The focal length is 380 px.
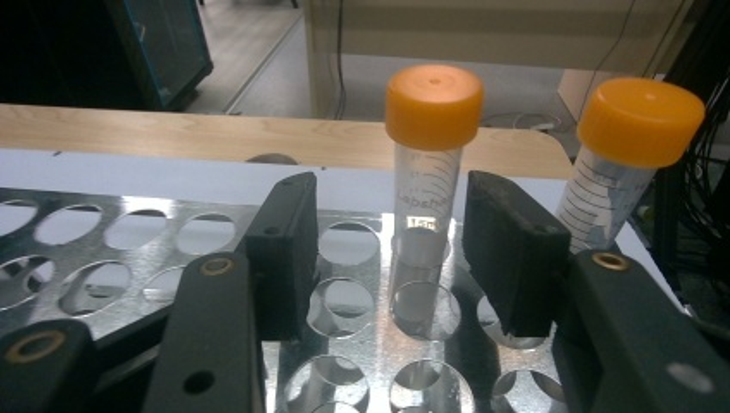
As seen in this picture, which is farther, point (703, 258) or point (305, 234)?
point (703, 258)

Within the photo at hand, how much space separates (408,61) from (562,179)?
2.075 metres

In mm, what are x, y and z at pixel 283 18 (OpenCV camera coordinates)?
(-615, -1420, 2809)

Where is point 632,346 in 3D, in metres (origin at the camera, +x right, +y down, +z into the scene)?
(0.035, 0.018, 0.048)

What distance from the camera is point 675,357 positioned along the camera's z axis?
0.047 metres

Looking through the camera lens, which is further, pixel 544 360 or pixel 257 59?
pixel 257 59

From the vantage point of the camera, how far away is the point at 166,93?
1.493 m

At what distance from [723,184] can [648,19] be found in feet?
1.828

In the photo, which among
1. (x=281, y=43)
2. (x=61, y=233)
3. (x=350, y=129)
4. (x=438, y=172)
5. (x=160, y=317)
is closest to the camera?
(x=160, y=317)

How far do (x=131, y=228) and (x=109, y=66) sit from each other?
1403 millimetres

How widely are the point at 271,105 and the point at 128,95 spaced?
0.612m

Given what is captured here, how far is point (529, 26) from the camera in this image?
4.018ft

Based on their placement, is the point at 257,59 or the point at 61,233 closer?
the point at 61,233

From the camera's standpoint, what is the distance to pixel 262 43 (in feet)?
7.823

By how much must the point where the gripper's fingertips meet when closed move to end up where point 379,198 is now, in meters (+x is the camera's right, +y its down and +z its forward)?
(0.001, -0.012, 0.136)

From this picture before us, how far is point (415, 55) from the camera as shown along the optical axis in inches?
52.48

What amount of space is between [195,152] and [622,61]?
56.94 inches

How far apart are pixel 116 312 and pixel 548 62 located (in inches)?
58.25

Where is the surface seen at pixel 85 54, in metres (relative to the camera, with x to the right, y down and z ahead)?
(-0.864, -0.471, 1.148)

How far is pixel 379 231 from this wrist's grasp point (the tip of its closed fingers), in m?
0.013

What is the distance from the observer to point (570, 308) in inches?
2.64

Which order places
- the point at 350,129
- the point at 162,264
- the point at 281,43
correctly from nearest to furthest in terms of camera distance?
the point at 162,264
the point at 350,129
the point at 281,43

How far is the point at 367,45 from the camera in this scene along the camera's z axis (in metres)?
1.326

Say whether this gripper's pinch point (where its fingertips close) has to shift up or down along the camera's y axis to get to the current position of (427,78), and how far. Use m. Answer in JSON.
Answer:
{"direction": "up", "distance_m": 0.035}

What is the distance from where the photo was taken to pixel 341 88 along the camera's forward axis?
56.19 inches

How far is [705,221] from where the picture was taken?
42.24 inches

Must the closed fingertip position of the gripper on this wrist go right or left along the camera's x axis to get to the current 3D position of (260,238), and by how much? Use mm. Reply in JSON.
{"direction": "left", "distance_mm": 29}
